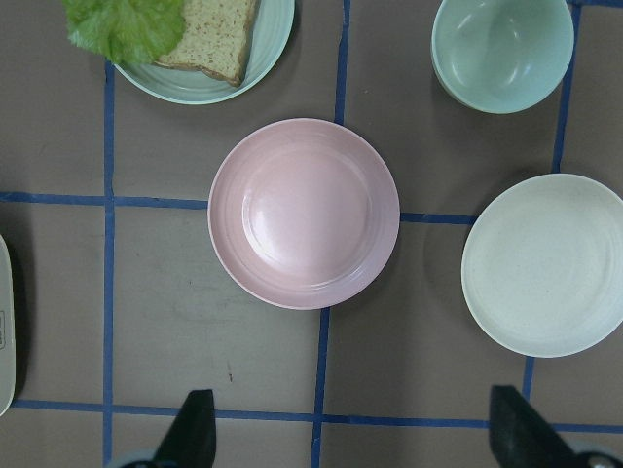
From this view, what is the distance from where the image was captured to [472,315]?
480 millimetres

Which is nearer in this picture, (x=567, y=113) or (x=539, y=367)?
(x=567, y=113)

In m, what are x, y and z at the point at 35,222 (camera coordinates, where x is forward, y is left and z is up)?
(0.487, 0.304, 0.011)

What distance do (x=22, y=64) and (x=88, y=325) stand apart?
11.22 inches

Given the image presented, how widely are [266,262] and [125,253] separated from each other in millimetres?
155

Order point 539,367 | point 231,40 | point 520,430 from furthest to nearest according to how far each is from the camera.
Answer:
point 539,367, point 231,40, point 520,430

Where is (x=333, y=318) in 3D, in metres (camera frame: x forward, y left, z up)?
(0.510, -0.020, -0.096)

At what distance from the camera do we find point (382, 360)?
51.6 centimetres

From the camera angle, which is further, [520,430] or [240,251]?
[240,251]

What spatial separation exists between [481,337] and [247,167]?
12.79 inches

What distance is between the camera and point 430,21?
0.472 meters

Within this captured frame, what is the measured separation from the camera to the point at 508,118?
48.7cm

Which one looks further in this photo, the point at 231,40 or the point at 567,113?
the point at 567,113

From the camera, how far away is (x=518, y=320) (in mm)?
504

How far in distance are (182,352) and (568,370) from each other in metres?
0.447

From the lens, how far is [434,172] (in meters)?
0.492

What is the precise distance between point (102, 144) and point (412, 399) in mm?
446

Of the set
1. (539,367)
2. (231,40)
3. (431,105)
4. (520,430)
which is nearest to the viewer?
(520,430)

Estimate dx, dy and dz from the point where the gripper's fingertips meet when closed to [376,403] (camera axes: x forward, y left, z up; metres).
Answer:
(0.361, -0.058, -0.138)

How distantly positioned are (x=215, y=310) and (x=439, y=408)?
283 millimetres

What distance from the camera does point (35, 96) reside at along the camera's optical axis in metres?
0.472

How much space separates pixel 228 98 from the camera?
456 mm

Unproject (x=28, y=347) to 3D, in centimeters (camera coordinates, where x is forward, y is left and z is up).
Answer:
(50.3, 32.2, -12.8)

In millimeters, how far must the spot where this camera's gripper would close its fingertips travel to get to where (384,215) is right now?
335

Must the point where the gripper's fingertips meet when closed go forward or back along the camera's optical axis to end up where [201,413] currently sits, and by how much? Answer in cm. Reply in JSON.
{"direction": "back", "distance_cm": 2.9}

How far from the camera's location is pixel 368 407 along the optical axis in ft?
1.713

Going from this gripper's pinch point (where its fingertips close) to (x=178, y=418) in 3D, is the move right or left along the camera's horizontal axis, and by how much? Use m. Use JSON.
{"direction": "left", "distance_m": 0.051}
